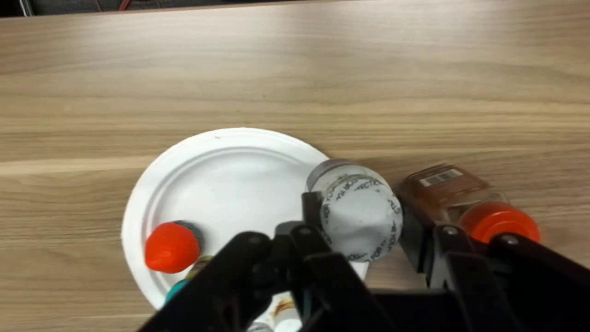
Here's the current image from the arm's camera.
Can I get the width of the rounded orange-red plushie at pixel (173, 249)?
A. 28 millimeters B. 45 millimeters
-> B.
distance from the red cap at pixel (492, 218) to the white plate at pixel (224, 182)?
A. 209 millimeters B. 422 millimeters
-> A.
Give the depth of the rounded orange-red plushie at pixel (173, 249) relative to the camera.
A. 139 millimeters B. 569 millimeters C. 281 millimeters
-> C.
